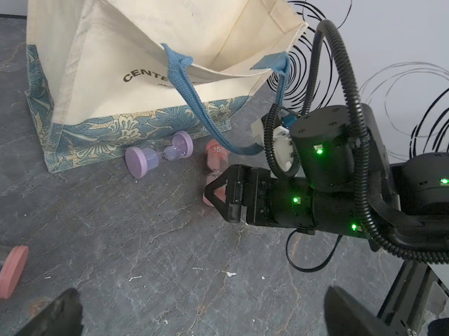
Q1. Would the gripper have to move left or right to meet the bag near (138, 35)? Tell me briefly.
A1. Left!

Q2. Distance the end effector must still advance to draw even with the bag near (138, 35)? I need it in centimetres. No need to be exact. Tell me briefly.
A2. Estimated 19 cm.

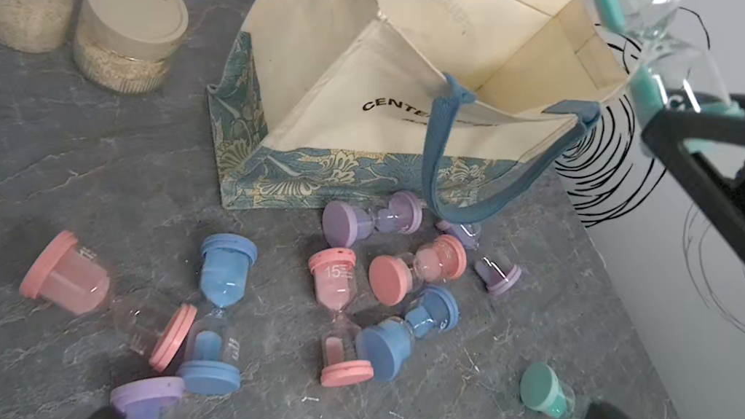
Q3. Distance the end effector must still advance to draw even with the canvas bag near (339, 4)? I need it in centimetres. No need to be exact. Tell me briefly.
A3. Estimated 28 cm.

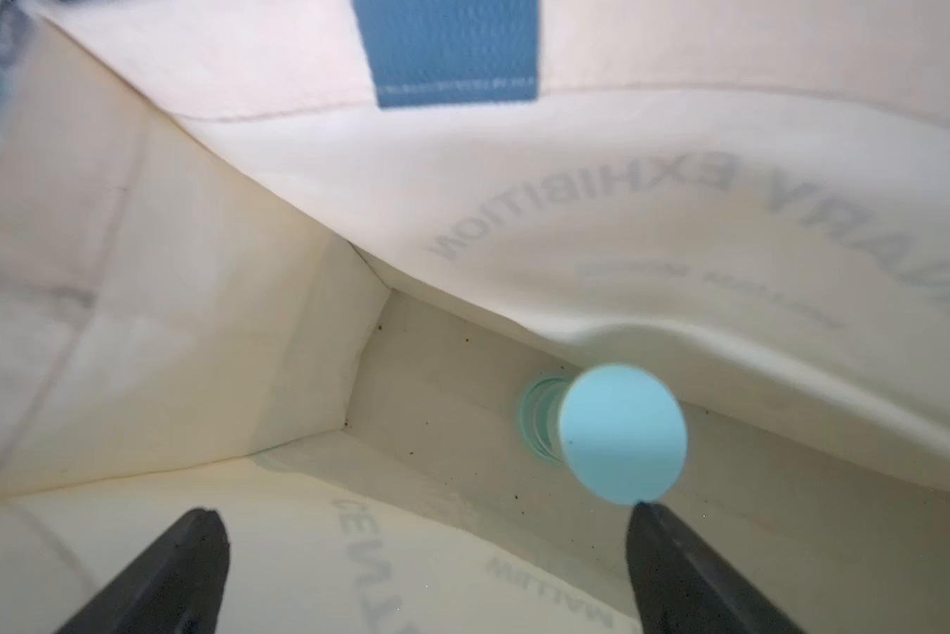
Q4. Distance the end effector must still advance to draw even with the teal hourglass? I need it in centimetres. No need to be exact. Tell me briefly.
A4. Estimated 6 cm.

